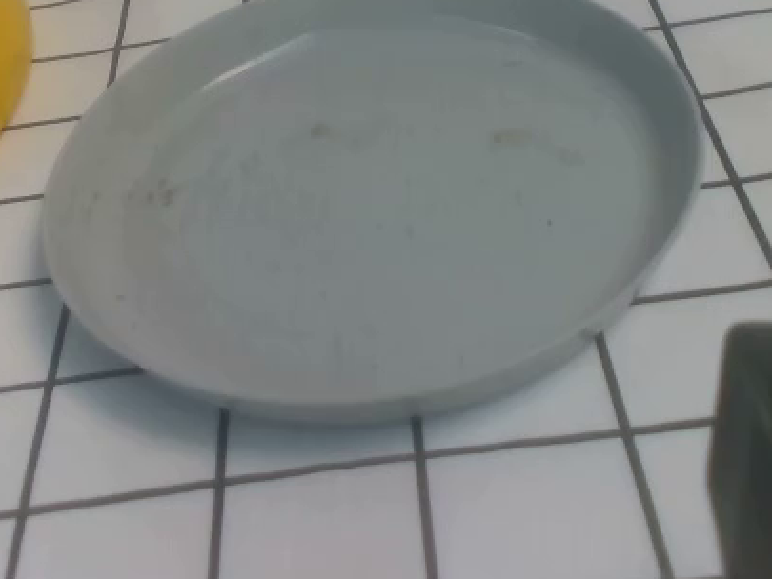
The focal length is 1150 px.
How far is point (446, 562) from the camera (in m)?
0.259
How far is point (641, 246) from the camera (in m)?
0.314
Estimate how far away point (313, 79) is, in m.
0.405
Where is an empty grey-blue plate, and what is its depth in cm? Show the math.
Pixel: (372, 183)
Opposite edges: (46, 196), (692, 196)
Apparent span = 692 - 46 = 646 px
Real span ≈ 19.0 cm
Depth = focal length · real span / apparent span = 1150 · 19.0 / 646 = 33.8 cm
